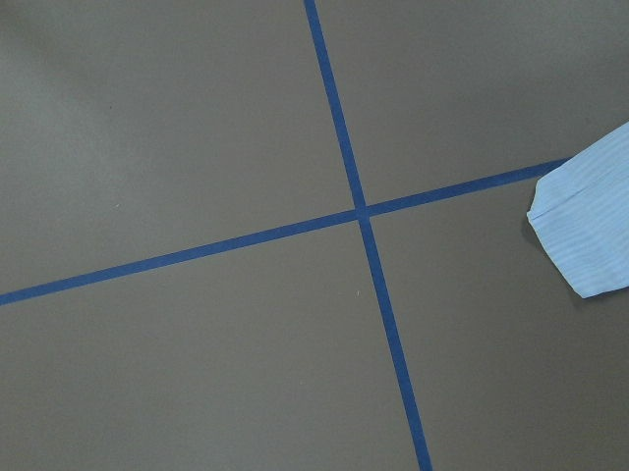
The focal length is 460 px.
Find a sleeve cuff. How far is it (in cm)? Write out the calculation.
Pixel: (590, 226)
Edge pixels: (577, 154), (577, 294)
Span in pixels = 294 - 154 = 140 px
Actual span ≈ 11.7 cm
Distance from the camera = focal length × actual span / span in pixels = 460 × 11.7 / 140 = 38.4 cm
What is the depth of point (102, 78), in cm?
43.7
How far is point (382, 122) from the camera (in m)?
0.41
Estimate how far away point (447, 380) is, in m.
0.37
